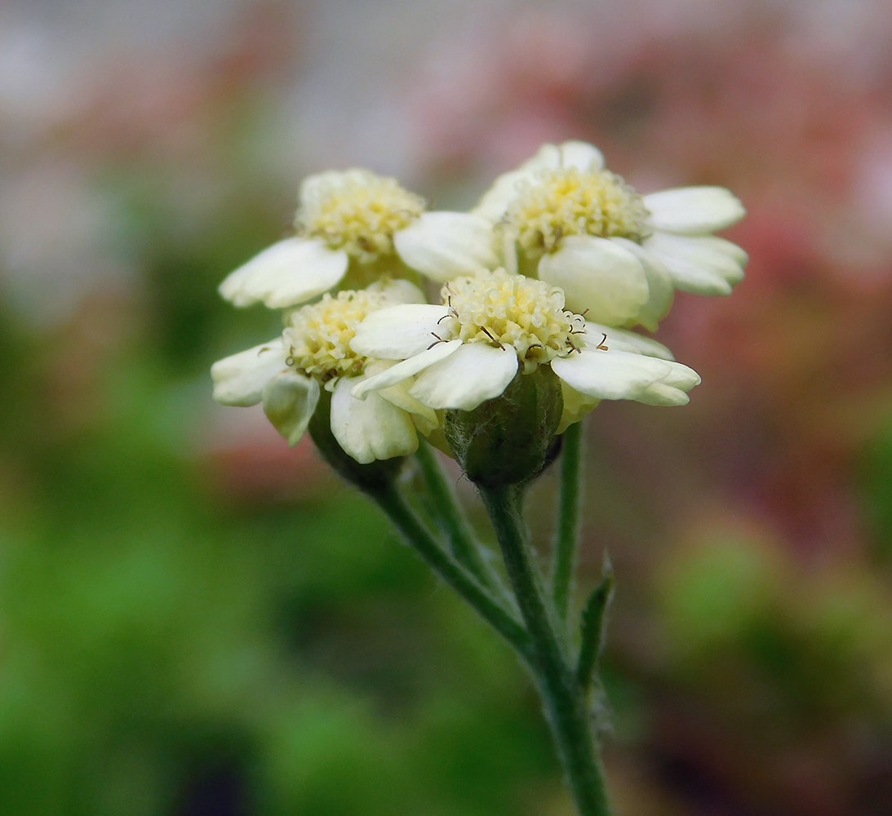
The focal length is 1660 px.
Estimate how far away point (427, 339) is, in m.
0.061
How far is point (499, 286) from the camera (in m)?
0.063
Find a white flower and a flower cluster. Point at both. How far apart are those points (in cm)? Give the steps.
White flower: pixel (512, 344), depth: about 6.0 cm
Flower cluster: pixel (488, 307), depth: about 6.1 cm
Offset across the image: about 0.2 cm
Depth offset = 6.1 - 6.0 = 0.1 cm
Total distance = sqrt(offset across the image^2 + depth offset^2) = sqrt(0.2^2 + 0.1^2) = 0.2 cm
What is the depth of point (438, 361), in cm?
6.0
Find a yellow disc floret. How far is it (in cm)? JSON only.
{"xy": [511, 316], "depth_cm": 6.1}
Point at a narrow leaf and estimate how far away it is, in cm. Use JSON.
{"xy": [594, 627], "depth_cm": 6.4}
